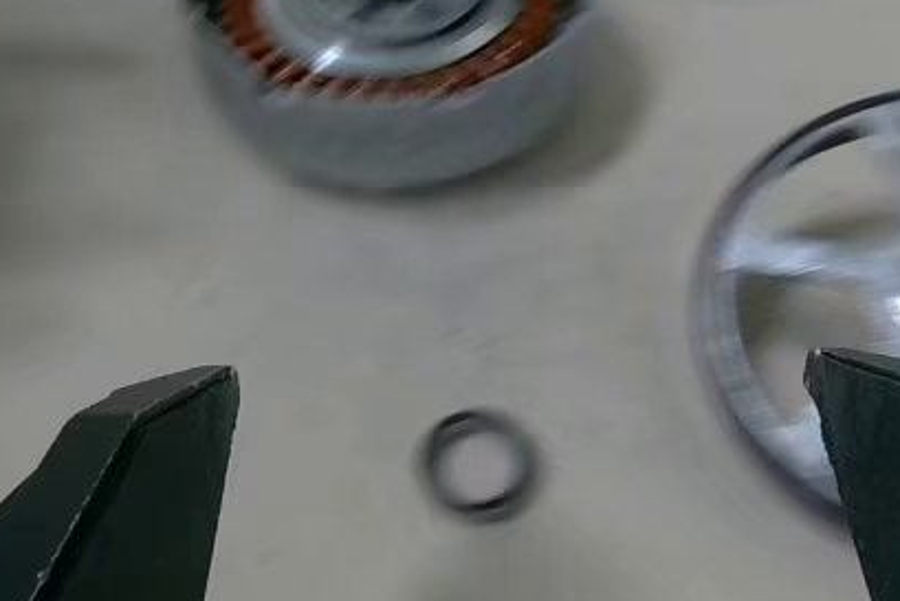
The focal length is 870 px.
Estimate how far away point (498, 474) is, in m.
0.147
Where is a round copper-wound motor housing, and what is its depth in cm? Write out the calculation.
Position in the image: (381, 117)
Endpoints: (192, 25), (582, 25)
Size in pixels = 582 - 192 = 390 px
Real size ≈ 8.3 cm
Depth = focal length * real size / size in pixels = 870 * 8.3 / 390 = 18.5 cm
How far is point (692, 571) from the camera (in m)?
0.134
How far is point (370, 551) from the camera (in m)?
0.138
